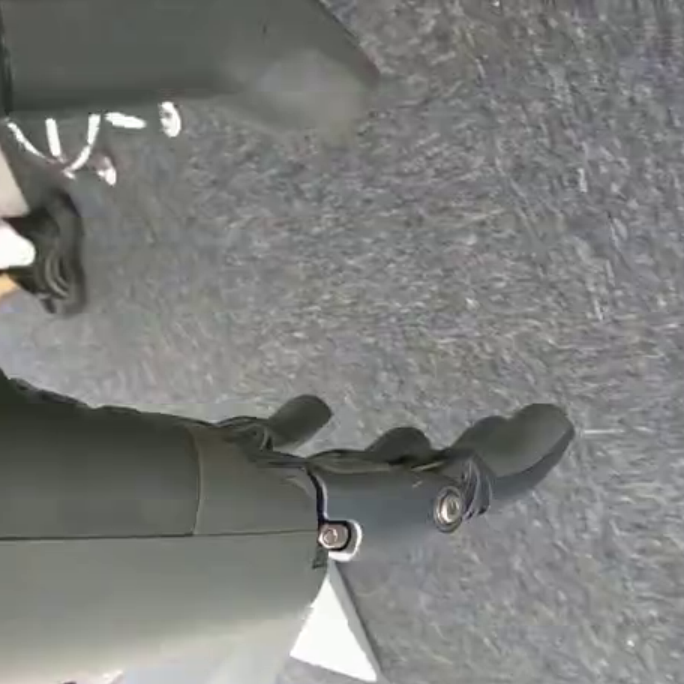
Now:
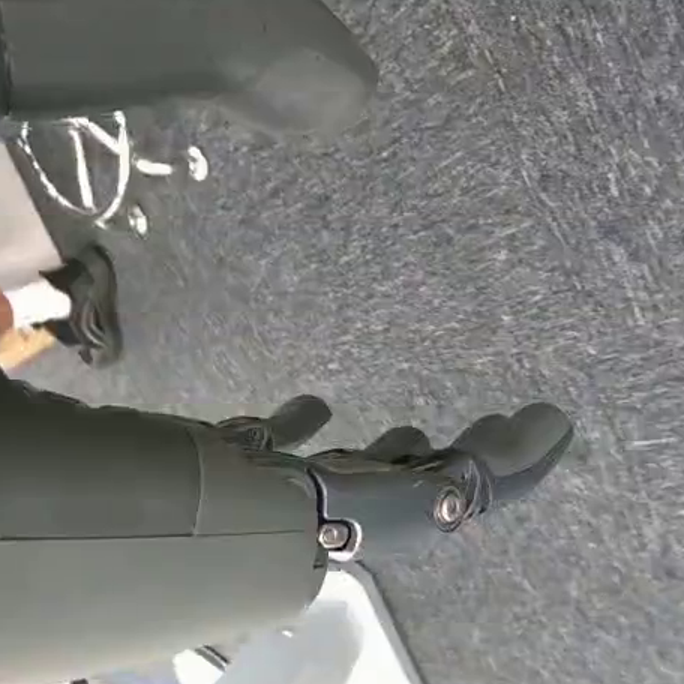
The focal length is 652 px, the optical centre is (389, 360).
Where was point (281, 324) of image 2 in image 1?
[249, 289]
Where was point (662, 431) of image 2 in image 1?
[611, 421]
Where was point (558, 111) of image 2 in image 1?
[535, 102]
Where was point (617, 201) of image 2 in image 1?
[585, 197]
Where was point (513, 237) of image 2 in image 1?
[482, 223]
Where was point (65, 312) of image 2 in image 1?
[28, 260]
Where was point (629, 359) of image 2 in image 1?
[585, 350]
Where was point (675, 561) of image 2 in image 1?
[615, 544]
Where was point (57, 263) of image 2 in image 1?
[22, 209]
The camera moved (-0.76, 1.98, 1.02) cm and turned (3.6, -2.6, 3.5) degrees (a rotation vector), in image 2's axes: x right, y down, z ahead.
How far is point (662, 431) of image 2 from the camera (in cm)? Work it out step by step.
In image 1: (611, 421)
Lens distortion: small
With the camera's turn undone = (611, 421) rotated by (-3.6, 2.6, -3.5) degrees = (651, 449)
Disparity in y = 449 - 431 = 18 px
Pixels from centre = 449 - 360 = 89 px
Depth = (focal length · move down - pixels from centre · move ahead) / disparity = (652 · 1.98 - 89 · 1.02) / 18 = (1290.96 - 90.78) / 18 = 1200.18 / 18 = 66.7 cm
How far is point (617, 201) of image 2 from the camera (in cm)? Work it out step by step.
In image 1: (585, 197)
Lens distortion: small
With the camera's turn undone = (585, 197) rotated by (-3.6, 2.6, -3.5) degrees = (606, 225)
Disparity in y = 225 - 201 = 24 px
Pixels from centre = 225 - 360 = -135 px
Depth = (focal length · move down - pixels from centre · move ahead) / disparity = (652 · 1.98 - (-135) · 1.02) / 24 = (1290.96 - (-137.7)) / 24 = 1428.66 / 24 = 59.5 cm
